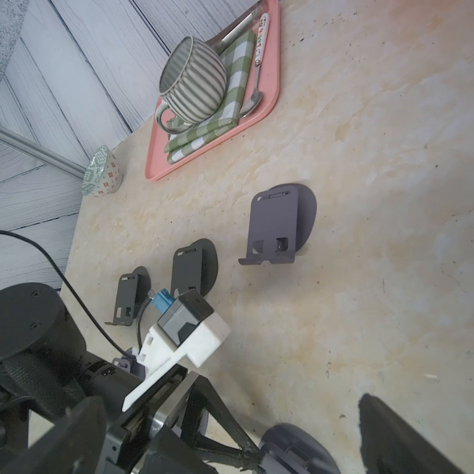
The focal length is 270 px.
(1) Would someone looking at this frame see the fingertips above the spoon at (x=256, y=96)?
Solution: No.
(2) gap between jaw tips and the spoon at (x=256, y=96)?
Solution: It's 368 millimeters.
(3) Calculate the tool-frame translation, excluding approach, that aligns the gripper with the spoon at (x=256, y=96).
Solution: It's 31 millimeters right and 103 millimeters up.
